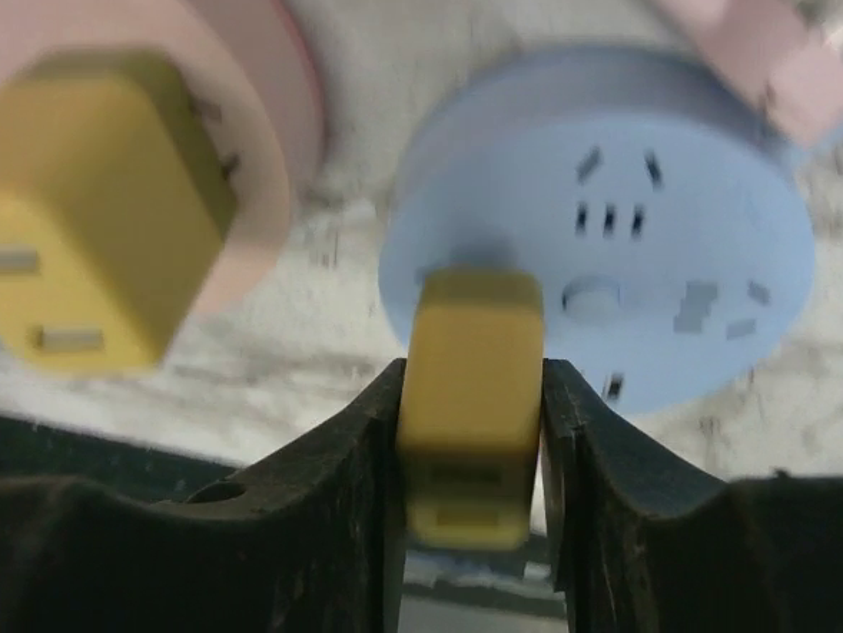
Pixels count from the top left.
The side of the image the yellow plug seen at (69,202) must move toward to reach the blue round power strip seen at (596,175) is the right.
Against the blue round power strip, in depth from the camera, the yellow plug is closer.
